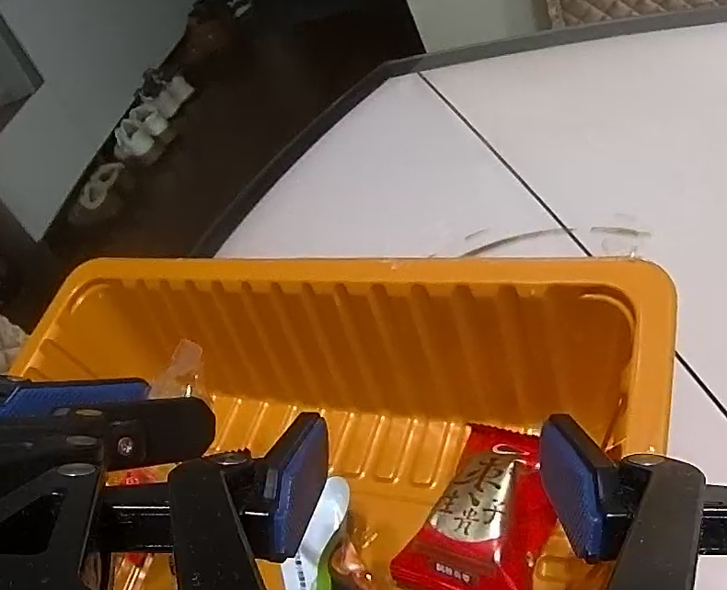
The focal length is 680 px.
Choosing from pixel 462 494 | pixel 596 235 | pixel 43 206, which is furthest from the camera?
pixel 43 206

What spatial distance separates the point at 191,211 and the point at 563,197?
65.40 inches

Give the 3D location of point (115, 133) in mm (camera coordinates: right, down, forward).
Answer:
(-867, -546, 2233)

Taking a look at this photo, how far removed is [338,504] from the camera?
22.8 cm

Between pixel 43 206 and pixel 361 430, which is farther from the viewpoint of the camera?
pixel 43 206

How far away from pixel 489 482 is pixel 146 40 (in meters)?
2.546

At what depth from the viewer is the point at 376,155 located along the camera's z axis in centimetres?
40.5

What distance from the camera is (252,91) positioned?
2214mm

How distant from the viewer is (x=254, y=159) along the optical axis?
191.5 cm

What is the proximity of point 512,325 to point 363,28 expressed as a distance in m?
2.161

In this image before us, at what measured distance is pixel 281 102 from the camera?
2.085 m

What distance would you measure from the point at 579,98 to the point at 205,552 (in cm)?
35.6

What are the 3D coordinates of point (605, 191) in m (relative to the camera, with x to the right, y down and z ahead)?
(0.116, -0.050, 0.316)

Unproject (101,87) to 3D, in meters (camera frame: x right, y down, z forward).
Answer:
(-0.916, -0.699, 2.181)

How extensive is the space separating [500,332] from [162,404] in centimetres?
11.1

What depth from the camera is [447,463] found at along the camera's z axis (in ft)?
0.839

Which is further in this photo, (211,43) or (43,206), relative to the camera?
(211,43)

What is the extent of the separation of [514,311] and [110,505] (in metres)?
0.158

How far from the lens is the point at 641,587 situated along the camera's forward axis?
0.063 metres

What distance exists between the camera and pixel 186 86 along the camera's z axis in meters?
2.366

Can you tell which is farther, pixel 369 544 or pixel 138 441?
pixel 369 544

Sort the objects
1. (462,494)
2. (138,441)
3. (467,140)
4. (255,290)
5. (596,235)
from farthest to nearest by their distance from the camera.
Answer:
(467,140) → (596,235) → (255,290) → (462,494) → (138,441)

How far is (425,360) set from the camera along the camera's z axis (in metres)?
0.251
